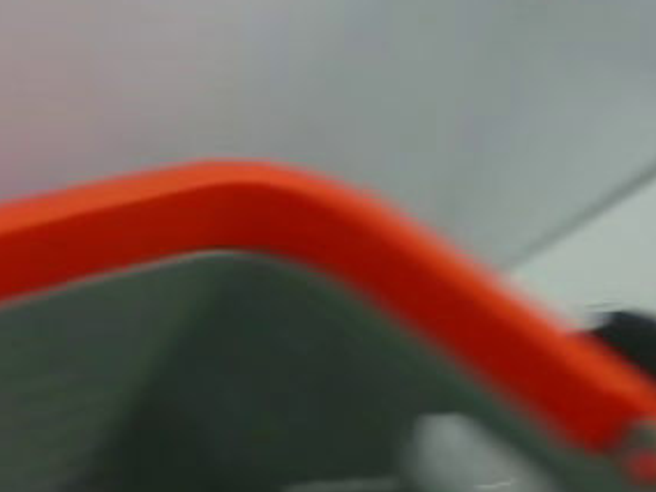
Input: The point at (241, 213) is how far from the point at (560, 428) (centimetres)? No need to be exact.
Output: Straight line: 10 centimetres.
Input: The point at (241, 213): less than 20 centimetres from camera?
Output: No.
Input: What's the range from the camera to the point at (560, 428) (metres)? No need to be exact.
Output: 0.34 metres.
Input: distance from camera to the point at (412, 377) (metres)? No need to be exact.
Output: The point at (412, 377) sits about 0.36 metres away.
